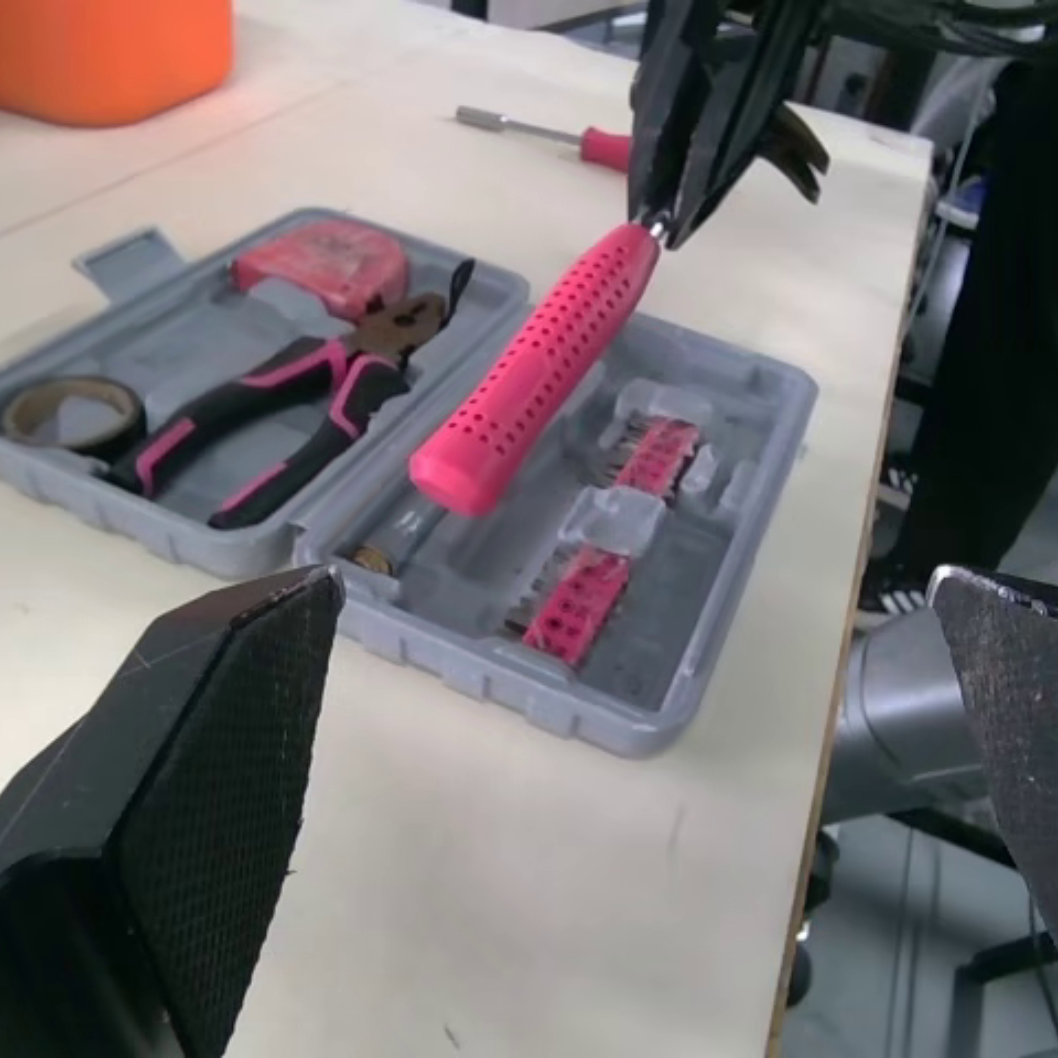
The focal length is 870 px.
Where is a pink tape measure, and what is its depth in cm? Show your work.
Pixel: (320, 263)
Edges: (261, 244), (407, 286)
Size in pixels = sqrt((407 - 261)^2 + (286 - 244)^2) = 152 px
Physical size ≈ 6.3 cm
Depth = focal length * physical size / size in pixels = 870 * 6.3 / 152 = 36.1 cm
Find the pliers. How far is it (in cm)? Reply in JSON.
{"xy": [362, 393], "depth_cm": 30.2}
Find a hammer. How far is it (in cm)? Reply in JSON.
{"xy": [538, 364], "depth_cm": 22.2}
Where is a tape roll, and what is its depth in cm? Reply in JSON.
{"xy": [65, 411], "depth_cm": 28.5}
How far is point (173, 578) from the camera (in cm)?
25.0
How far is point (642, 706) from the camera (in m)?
0.23
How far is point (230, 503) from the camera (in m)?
0.26
